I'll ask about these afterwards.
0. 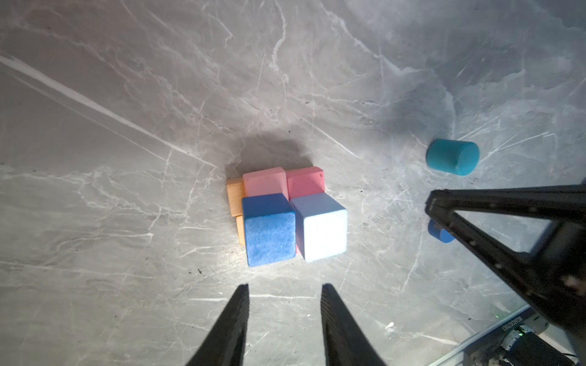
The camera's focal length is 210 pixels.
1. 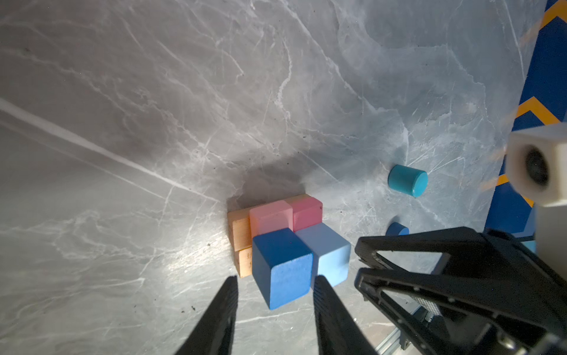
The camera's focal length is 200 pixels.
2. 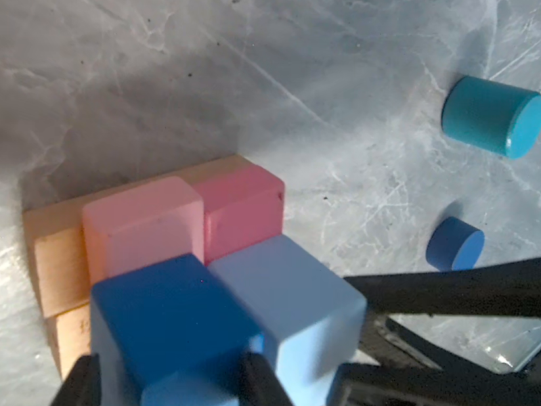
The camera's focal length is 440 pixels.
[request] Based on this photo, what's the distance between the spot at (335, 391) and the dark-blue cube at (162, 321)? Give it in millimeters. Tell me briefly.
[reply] Roughly 46 mm.
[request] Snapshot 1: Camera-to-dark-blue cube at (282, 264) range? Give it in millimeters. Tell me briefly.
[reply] Approximately 115 mm.
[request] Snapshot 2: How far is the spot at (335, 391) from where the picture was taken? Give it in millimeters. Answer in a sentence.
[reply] I'd estimate 120 mm.
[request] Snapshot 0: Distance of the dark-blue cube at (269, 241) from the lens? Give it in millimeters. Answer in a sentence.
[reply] I'd estimate 119 mm.
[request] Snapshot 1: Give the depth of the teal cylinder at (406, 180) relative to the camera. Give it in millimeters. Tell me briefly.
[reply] Around 229 mm.
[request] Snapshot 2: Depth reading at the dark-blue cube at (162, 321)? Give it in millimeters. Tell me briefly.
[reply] 99 mm, roughly.
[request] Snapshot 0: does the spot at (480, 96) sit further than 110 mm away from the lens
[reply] yep
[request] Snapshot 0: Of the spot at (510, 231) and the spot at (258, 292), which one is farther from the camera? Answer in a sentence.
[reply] The spot at (510, 231), it's more distant.
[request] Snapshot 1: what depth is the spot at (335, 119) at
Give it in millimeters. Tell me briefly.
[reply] 182 mm or so.
